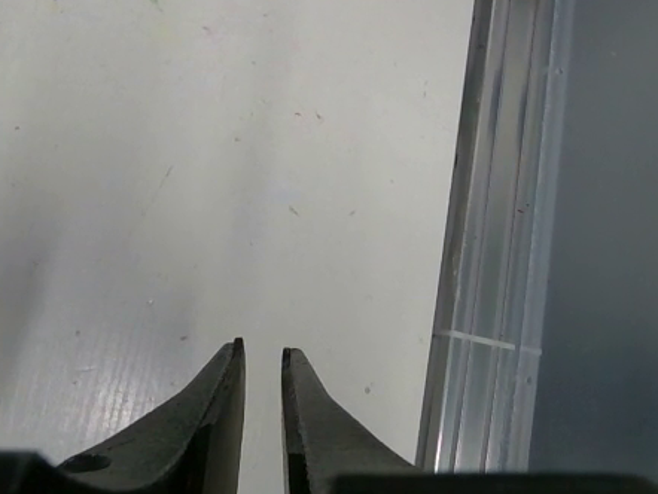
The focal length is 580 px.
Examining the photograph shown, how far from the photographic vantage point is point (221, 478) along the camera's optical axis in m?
0.097

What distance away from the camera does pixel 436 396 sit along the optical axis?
0.373 meters

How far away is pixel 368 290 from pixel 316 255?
0.138 feet

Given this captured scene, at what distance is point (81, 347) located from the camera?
0.252m

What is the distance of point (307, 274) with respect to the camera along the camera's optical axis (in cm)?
32.6

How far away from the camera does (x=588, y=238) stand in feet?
1.577

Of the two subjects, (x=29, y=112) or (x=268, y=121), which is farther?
(x=268, y=121)

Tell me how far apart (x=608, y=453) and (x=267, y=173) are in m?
0.360

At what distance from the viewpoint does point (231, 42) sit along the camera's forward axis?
1.032 feet

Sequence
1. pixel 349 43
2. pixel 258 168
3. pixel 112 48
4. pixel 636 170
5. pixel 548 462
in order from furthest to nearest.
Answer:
pixel 636 170 → pixel 548 462 → pixel 349 43 → pixel 258 168 → pixel 112 48

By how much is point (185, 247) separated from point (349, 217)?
105 millimetres

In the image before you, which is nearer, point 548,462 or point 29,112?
point 29,112

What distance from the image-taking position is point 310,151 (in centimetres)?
33.7

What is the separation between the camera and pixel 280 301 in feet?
1.032

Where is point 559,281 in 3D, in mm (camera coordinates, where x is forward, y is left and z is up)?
(452, -173, -27)

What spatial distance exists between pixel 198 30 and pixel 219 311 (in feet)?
0.477

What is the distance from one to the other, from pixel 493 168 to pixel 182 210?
0.236 meters

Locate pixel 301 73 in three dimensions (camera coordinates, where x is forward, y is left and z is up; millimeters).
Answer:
(339, 16, 98)

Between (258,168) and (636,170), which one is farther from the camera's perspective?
(636,170)

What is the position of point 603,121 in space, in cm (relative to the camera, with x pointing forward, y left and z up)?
(51.0, -22.8, 10.4)

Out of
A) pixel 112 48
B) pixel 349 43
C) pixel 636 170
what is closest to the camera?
pixel 112 48

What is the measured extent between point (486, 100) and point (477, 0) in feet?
0.236

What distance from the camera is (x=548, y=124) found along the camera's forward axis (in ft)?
1.524
